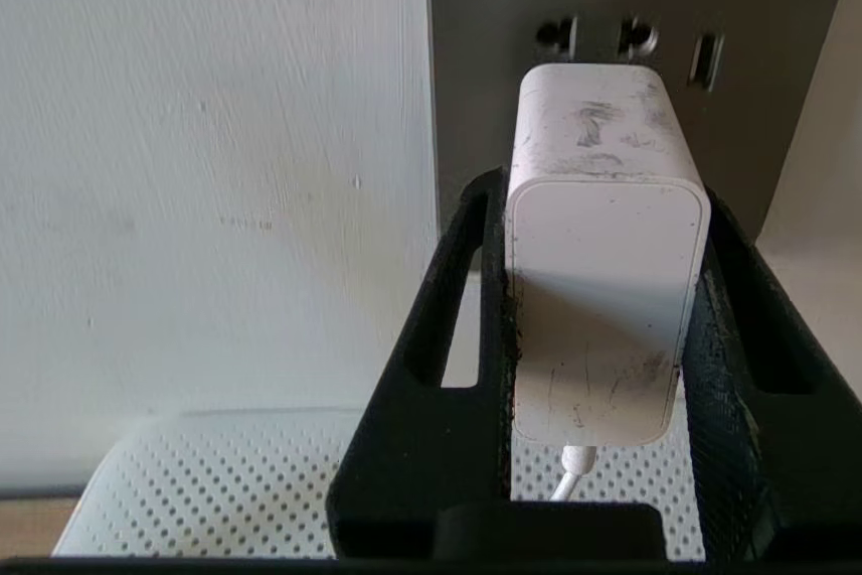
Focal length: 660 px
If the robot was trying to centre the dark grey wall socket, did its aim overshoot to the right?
No.

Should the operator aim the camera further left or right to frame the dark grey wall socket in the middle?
Right.

